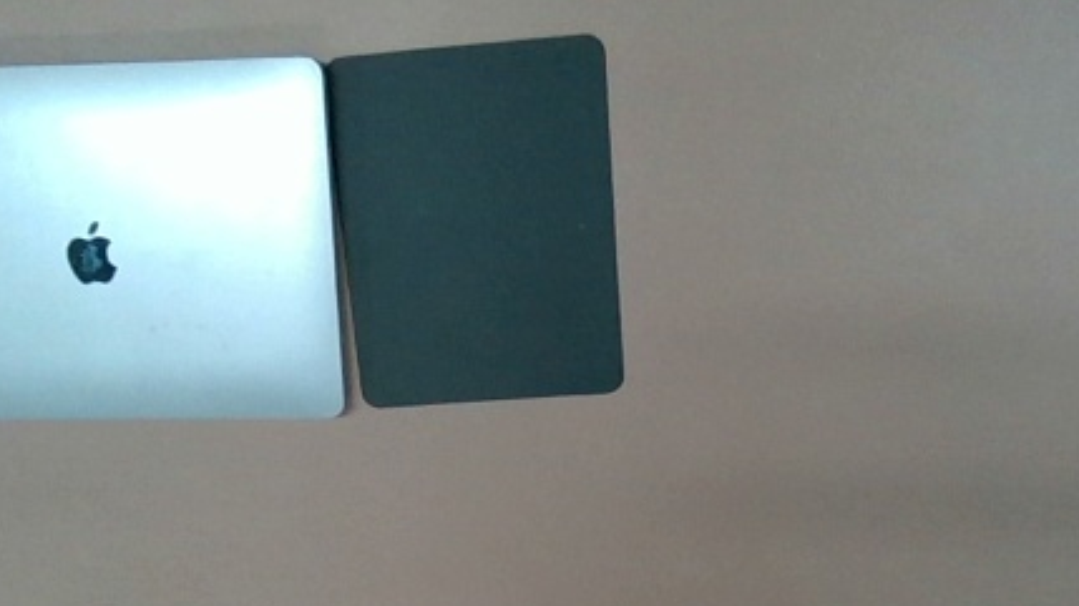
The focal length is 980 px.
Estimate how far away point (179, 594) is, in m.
0.651
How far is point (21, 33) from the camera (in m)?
0.568
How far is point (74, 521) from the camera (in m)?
0.642
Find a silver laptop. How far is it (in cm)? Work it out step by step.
Pixel: (91, 240)
Edge pixels: (79, 66), (89, 416)
Apparent span = sqrt((89 - 79)^2 + (416 - 66)^2) = 350 px
Physical span ≈ 21.0 cm
Distance = focal length * physical span / apparent span = 980 * 21.0 / 350 = 58.8 cm
